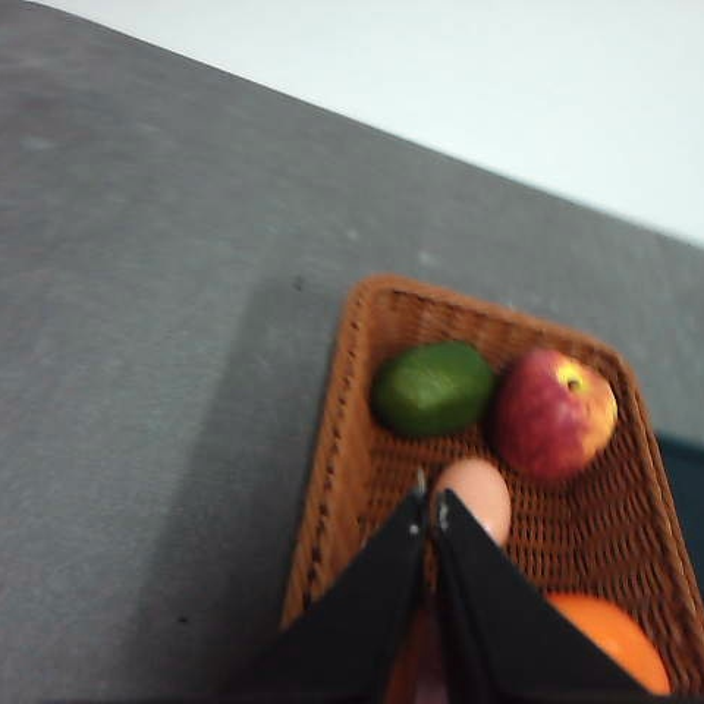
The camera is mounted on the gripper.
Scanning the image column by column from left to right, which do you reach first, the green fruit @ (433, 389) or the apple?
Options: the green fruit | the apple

the green fruit

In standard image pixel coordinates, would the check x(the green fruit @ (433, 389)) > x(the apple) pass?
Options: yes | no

no

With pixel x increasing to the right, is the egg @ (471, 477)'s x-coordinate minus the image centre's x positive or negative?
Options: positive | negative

positive

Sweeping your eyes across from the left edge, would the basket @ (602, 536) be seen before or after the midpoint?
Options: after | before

after

